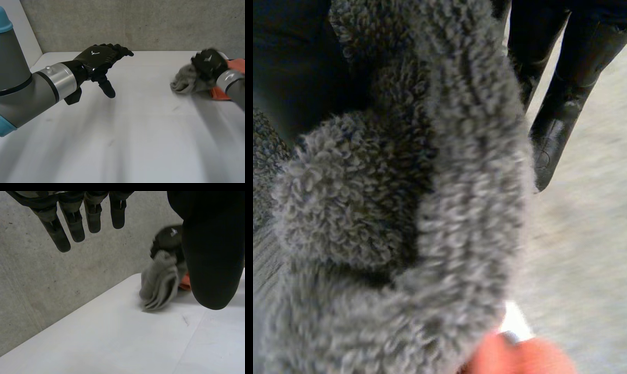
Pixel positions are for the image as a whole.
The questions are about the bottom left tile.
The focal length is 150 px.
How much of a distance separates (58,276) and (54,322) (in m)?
0.206

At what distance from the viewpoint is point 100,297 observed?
79.6 cm

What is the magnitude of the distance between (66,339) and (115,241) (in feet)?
2.038

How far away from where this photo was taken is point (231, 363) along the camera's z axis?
271mm

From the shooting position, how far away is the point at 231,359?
0.279m

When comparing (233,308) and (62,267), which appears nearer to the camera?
(233,308)

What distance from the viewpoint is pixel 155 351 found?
346 millimetres

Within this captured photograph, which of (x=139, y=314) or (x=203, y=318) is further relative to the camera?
(x=139, y=314)

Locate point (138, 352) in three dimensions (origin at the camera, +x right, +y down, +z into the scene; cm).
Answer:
(3.7, 16.5, 35.9)

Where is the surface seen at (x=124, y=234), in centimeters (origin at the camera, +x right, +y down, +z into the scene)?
(1.1, -31.7, 96.5)

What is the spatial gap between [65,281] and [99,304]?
191 millimetres

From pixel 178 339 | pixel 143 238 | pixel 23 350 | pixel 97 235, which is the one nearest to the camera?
pixel 178 339

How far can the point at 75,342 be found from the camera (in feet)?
1.533

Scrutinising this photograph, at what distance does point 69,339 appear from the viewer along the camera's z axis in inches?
19.39

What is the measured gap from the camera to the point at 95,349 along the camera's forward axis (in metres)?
0.411

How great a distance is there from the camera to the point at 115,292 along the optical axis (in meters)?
0.788

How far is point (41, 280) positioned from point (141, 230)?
0.764 meters
